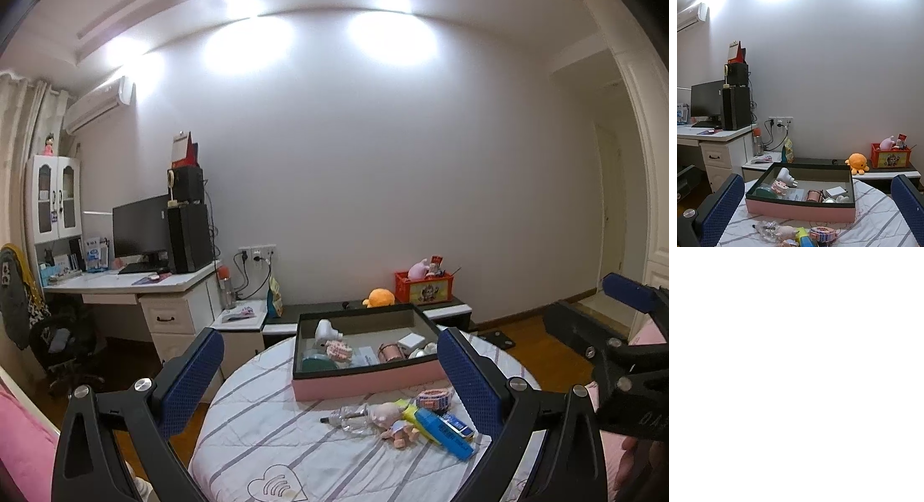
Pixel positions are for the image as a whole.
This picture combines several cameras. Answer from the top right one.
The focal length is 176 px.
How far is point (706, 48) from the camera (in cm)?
163.3
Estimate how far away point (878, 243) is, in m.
0.291
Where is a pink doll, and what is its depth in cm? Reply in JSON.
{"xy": [789, 242], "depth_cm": 28.9}
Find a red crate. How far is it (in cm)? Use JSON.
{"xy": [890, 156], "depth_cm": 133.8}
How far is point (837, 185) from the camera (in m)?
0.555
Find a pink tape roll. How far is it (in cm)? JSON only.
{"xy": [822, 234], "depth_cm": 30.0}
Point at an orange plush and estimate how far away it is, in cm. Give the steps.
Location: (857, 161)
Edge pixels: (851, 153), (863, 174)
Size in the image = √((863 - 851)² + (174 - 153)²) = 24 px
Actual size ≈ 18.6 cm
Distance from the camera = focal length · actual size / size in the image = 176 · 18.6 / 24 = 136.4 cm
